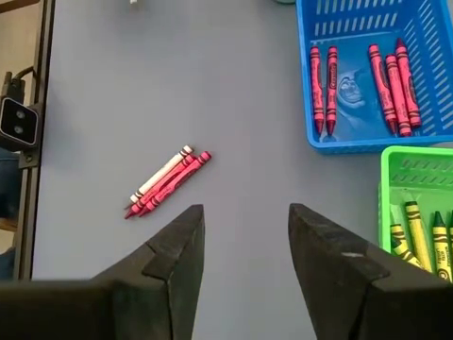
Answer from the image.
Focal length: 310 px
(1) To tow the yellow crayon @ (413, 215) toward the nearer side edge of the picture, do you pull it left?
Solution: no
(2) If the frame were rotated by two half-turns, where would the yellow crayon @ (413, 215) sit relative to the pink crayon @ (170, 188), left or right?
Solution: right
